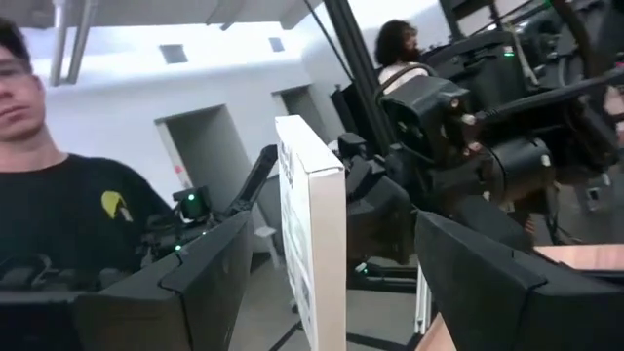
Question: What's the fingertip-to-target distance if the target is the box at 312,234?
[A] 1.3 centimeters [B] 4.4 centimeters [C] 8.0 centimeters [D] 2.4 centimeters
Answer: A

